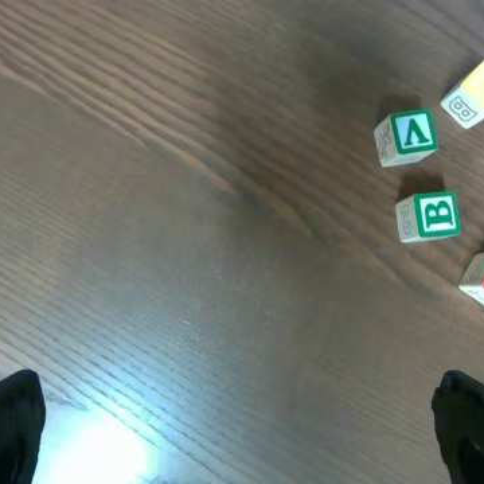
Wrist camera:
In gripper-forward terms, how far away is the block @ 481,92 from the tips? roughly 25.1 centimetres
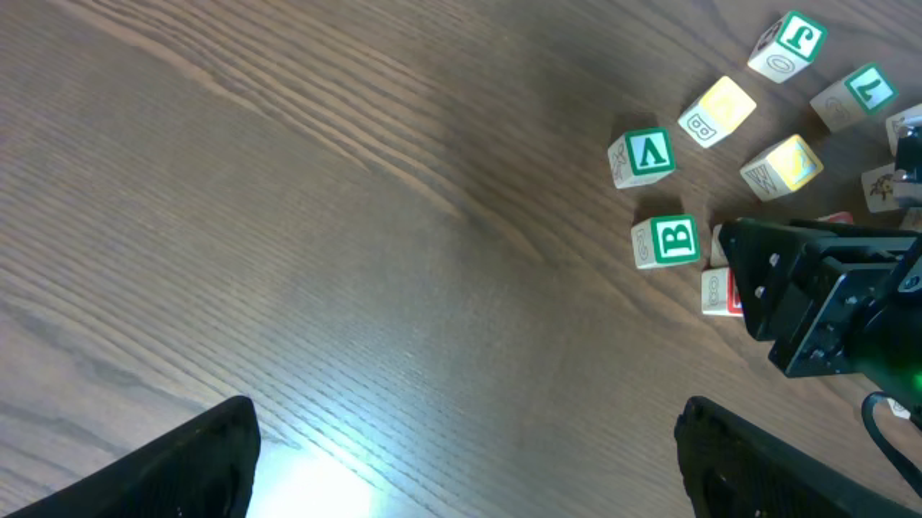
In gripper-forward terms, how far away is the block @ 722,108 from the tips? roughly 25.3 centimetres
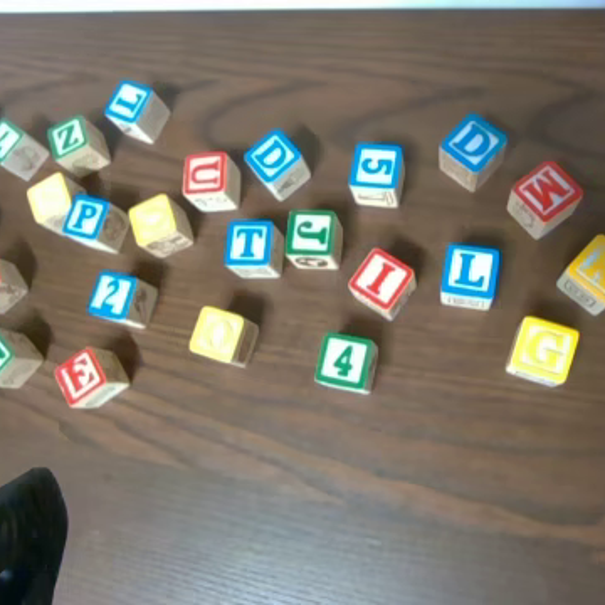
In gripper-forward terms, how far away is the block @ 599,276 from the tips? roughly 20.9 centimetres
